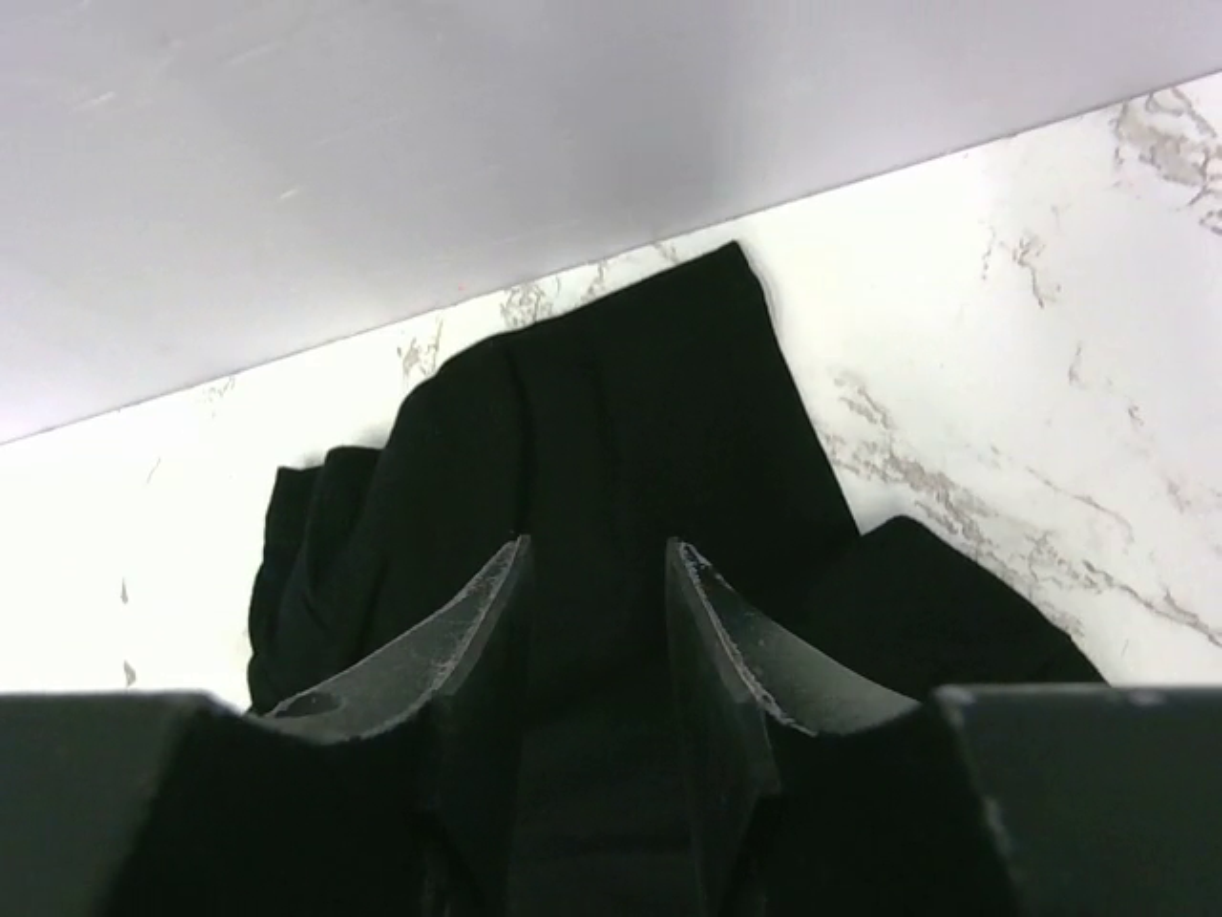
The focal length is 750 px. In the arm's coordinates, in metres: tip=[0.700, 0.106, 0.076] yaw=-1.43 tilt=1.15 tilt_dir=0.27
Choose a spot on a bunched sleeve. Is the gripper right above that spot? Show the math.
Bunched sleeve: pixel (611, 423)
Going straight down, the gripper lands at: (646, 587)
Error right in the image: about -0.007 m
Error up in the image: about 0.043 m
Image right, in the arm's axes = (cos(yaw), sin(yaw)) = (cos(-1.43), sin(-1.43)) = (0.140, -0.990)
Image up, in the arm's axes = (-sin(yaw), cos(yaw)) = (0.990, 0.140)
Move = error right * image right + error up * image up = -0.007 * (0.140, -0.990) + 0.043 * (0.990, 0.140) = (0.042, 0.013) m
Goal = tip + move = (0.700, 0.106) + (0.042, 0.013) = (0.742, 0.119) m
Length of the move = sqrt(0.042^2 + 0.013^2) = 0.044 m
Lined up (within 0.02 m)? 0.044 >= 0.02, so no
